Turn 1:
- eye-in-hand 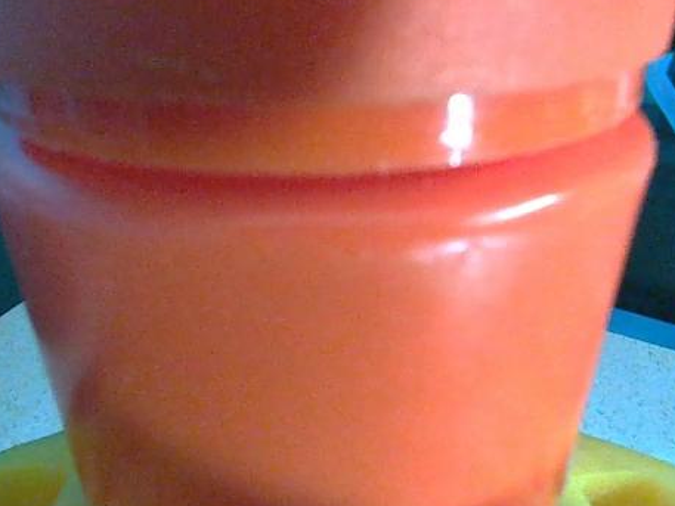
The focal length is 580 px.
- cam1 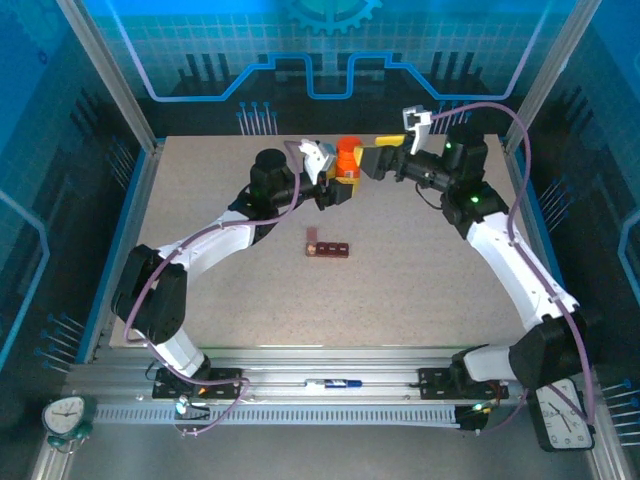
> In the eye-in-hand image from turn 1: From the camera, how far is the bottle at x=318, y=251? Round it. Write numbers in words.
Four centimetres.
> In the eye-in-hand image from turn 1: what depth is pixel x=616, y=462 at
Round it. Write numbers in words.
Seven centimetres.
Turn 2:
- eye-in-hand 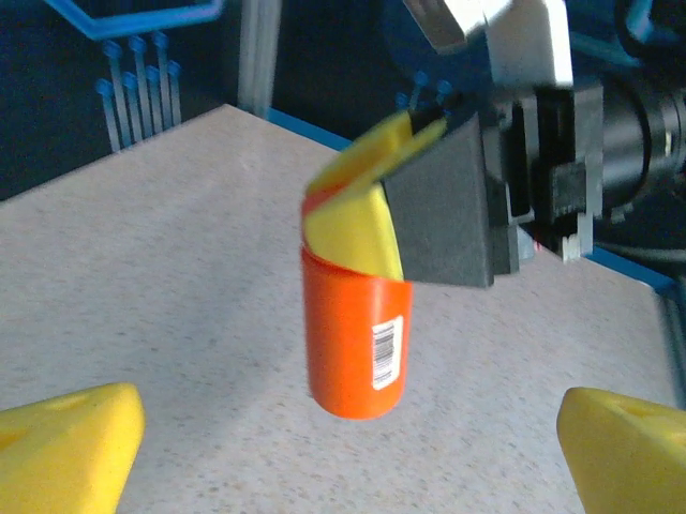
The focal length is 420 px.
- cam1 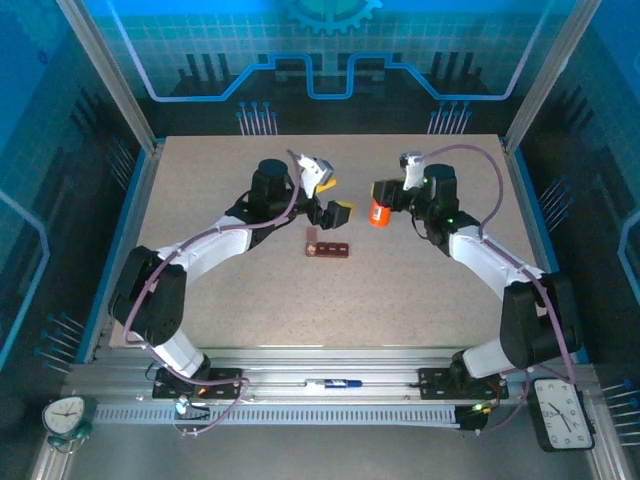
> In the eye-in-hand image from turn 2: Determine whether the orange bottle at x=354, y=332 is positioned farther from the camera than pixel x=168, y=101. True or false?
False.
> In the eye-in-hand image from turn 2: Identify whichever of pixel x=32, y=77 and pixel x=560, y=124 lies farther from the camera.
Pixel x=32, y=77.
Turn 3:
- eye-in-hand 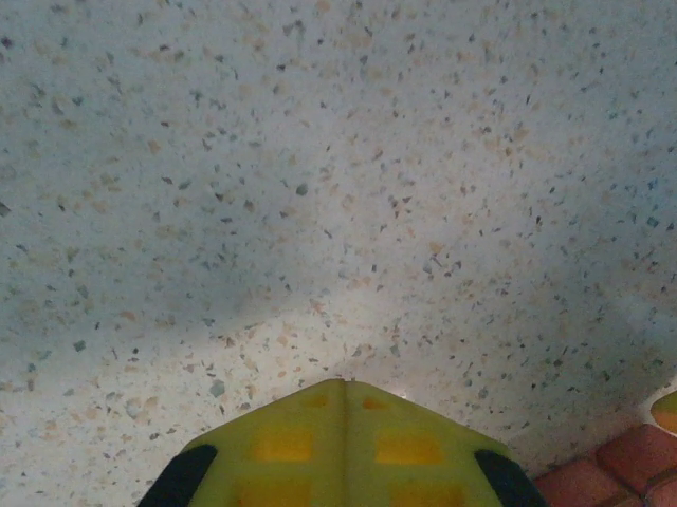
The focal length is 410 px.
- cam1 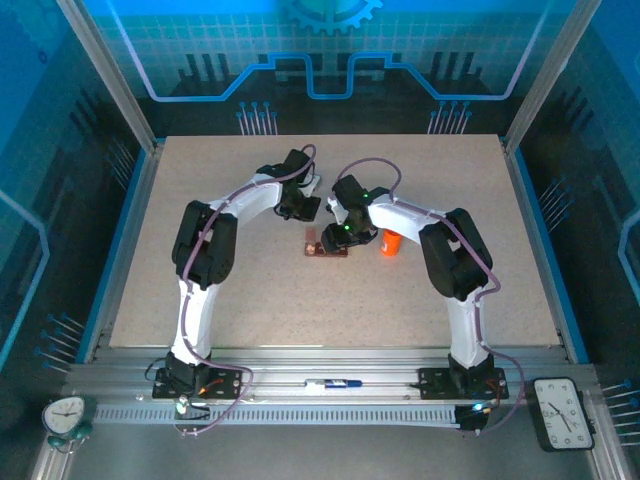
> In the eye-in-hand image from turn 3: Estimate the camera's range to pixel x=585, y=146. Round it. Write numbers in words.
Thirteen centimetres.
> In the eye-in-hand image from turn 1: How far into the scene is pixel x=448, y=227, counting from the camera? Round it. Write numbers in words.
Four centimetres.
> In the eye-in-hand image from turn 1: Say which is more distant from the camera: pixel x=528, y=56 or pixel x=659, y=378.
Pixel x=659, y=378.
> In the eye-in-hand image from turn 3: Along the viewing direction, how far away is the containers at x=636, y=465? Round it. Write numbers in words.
Fourteen centimetres.
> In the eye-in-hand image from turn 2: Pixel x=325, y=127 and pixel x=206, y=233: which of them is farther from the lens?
Pixel x=325, y=127.
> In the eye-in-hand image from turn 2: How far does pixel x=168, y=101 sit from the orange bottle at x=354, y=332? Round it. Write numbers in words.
Fifty-three centimetres.
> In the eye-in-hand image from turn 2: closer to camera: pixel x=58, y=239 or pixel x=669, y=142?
Pixel x=669, y=142.
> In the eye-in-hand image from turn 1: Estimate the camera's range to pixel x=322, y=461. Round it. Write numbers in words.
Five centimetres.
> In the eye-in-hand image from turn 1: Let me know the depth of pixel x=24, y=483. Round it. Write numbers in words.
Seven centimetres.
